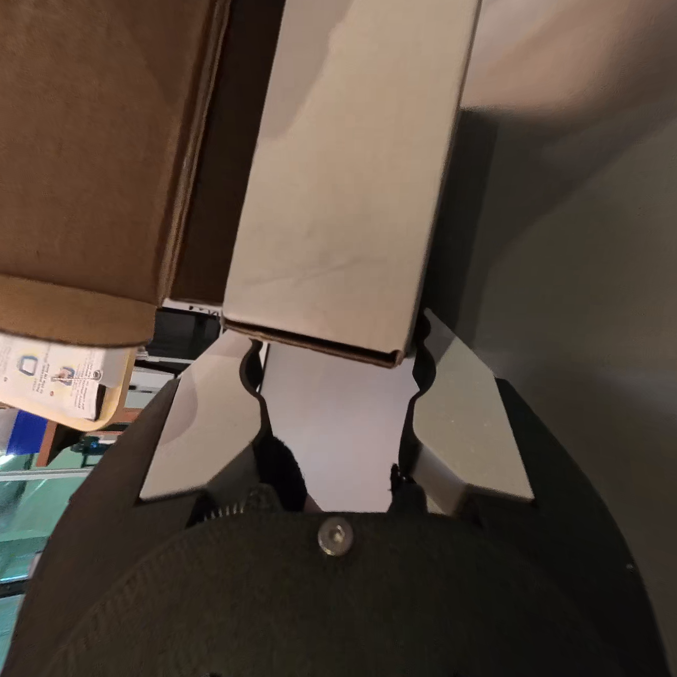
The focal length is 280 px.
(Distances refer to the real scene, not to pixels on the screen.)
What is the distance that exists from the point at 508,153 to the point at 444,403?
13.1 centimetres

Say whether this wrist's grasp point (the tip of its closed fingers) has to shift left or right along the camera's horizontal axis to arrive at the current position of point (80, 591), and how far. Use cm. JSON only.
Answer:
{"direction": "left", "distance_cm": 4.2}

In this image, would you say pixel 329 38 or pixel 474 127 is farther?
pixel 474 127

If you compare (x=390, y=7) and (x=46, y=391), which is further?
(x=46, y=391)

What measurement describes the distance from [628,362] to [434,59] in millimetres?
104

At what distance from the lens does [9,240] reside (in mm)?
66

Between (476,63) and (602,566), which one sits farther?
(476,63)

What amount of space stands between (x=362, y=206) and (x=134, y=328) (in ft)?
0.227

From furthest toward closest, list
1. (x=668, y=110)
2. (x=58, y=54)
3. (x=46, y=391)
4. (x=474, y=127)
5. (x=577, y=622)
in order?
(x=46, y=391), (x=474, y=127), (x=668, y=110), (x=58, y=54), (x=577, y=622)

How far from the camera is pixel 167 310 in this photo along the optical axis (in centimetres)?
202.6

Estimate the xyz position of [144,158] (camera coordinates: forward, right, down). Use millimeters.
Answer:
(78, -53, -49)

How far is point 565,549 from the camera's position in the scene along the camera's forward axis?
51 millimetres

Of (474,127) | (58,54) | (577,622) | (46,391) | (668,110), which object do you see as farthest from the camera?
(46,391)

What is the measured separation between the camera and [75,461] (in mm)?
3407

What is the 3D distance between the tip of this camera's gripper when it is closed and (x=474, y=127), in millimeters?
126

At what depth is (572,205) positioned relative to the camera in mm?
110

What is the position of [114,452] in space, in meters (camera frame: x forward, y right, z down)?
(0.067, -0.053, 0.027)

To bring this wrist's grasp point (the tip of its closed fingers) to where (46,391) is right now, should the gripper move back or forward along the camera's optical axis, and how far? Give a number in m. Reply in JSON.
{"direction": "forward", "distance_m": 0.210}

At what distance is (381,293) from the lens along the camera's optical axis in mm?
75

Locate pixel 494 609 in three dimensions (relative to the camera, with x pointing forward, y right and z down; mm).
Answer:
(41, 23, 39)

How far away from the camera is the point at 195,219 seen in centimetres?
8.6

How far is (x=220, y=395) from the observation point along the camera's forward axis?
83mm

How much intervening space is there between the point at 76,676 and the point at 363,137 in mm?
111

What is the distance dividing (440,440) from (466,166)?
0.506 ft

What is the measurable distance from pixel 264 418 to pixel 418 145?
0.082m

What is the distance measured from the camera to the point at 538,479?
61mm

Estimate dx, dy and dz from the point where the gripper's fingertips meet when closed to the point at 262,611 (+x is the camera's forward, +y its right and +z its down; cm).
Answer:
(-11.1, -1.1, 5.5)
